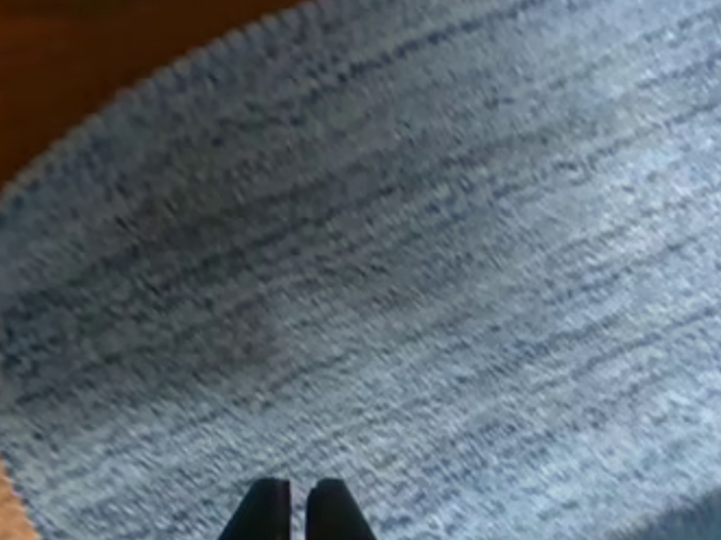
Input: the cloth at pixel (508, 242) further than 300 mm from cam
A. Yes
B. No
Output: B
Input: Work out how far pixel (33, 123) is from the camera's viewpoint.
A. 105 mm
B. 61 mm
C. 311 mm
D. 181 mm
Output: A
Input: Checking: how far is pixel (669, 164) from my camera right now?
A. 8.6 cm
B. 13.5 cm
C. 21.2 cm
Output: B
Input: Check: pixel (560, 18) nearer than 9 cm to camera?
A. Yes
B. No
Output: B
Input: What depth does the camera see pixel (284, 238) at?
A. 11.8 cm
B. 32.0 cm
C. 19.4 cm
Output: A
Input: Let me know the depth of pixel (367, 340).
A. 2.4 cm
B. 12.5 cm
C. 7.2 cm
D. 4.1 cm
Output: B
